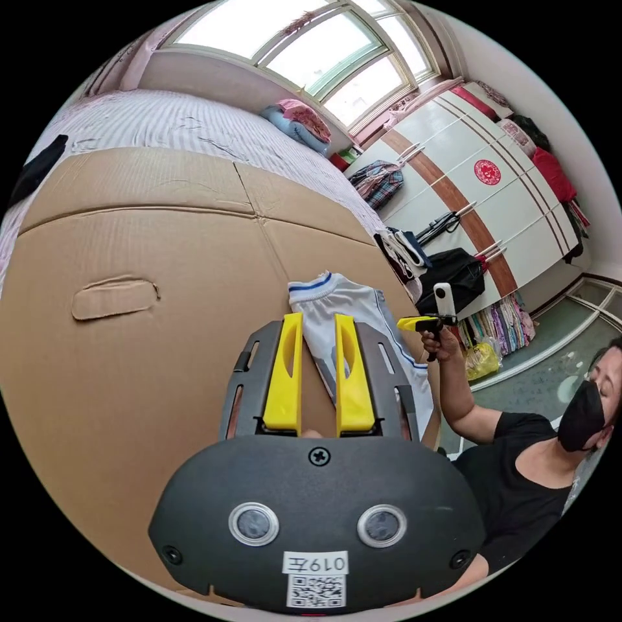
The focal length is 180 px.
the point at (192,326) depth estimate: 24.6 centimetres.
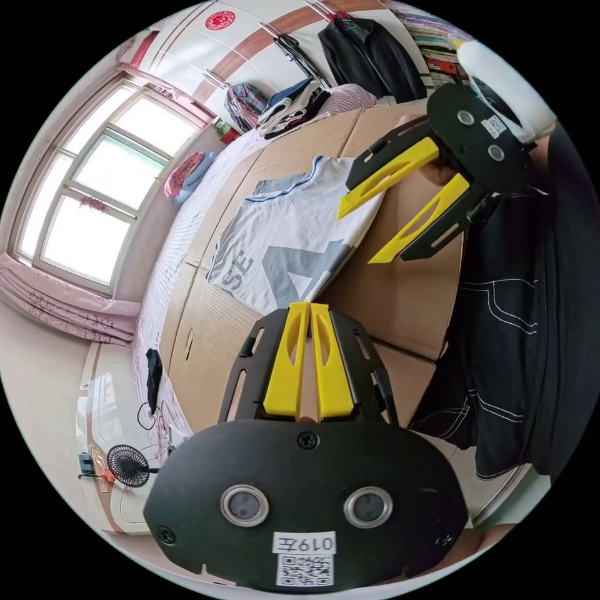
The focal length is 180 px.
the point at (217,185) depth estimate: 135.6 centimetres.
